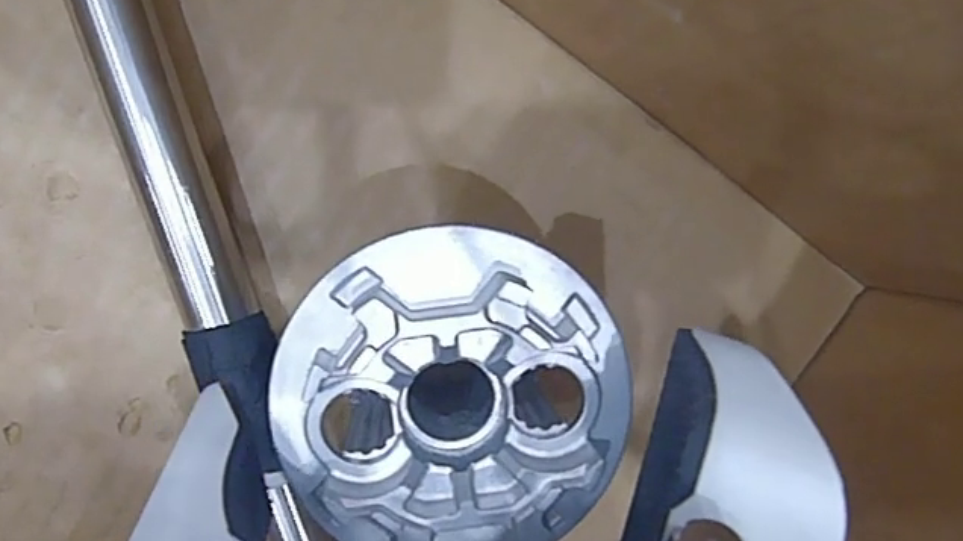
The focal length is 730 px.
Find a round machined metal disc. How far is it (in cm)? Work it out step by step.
Pixel: (432, 417)
Endpoints: (270, 400), (630, 400)
Span in pixels = 630 - 270 = 360 px
Actual span ≈ 5.7 cm
Depth = focal length × actual span / span in pixels = 730 × 5.7 / 360 = 11.6 cm
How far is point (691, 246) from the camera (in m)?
0.174
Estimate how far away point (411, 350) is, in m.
0.114
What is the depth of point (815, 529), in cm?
8.6
